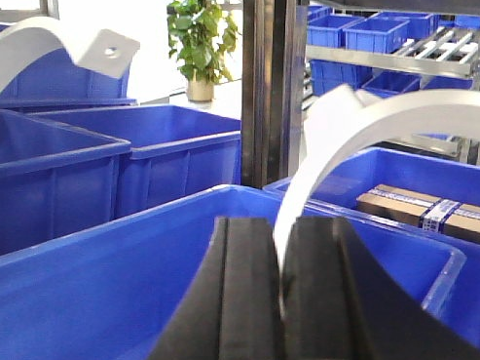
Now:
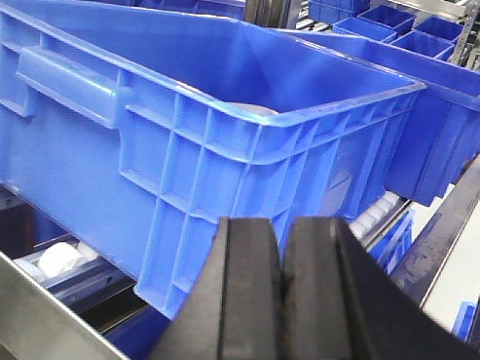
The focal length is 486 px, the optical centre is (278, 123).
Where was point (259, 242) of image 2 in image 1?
on the gripper
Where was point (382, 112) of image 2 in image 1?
hidden
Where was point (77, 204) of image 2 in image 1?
out of view
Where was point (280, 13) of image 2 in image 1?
[280, 140]
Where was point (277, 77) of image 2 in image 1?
hidden
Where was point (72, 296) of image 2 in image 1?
out of view
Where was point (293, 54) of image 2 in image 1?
hidden
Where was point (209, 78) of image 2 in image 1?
hidden
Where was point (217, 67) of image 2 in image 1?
hidden
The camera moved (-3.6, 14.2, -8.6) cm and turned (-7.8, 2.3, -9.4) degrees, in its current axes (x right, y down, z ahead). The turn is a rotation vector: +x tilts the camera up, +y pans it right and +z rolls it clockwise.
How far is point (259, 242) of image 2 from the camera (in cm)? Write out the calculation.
In image 1: it moves with the camera, so can't triangulate
Depth ≈ 10.2 cm
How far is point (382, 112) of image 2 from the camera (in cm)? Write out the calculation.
In image 1: hidden, so can't triangulate
Depth ≈ 50.7 cm
